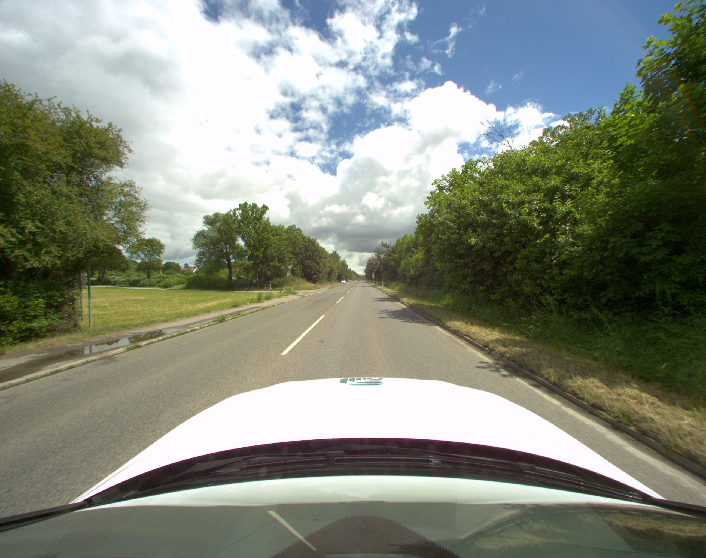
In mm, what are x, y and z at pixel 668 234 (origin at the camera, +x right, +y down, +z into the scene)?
(6207, -848, 5280)

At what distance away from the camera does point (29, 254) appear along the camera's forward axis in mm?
7063

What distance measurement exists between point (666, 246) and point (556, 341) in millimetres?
3186

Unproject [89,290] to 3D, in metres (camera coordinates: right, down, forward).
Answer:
(-9.78, 0.45, 9.62)

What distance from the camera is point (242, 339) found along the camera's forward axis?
7.19m

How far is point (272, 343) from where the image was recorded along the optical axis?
6462mm

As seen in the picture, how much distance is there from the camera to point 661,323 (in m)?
5.45

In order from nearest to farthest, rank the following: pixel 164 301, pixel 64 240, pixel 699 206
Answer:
pixel 699 206 < pixel 64 240 < pixel 164 301

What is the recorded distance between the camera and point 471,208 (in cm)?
1016

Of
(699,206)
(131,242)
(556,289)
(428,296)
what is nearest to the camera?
(699,206)

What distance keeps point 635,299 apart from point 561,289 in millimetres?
1450

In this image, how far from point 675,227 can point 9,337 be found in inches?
645

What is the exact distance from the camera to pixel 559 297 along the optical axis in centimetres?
844

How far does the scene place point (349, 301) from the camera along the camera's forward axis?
1828 cm

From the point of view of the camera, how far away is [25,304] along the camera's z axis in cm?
739

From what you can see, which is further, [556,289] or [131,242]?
[131,242]

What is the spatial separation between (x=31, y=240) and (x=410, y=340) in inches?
416

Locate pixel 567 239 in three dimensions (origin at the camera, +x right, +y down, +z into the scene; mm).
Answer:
(5393, -960, 6791)

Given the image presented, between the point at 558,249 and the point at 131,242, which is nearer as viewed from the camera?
the point at 558,249

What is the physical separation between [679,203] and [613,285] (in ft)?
6.44

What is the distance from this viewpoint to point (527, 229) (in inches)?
331

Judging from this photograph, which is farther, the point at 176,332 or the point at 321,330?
the point at 176,332

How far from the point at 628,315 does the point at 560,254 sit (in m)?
2.02
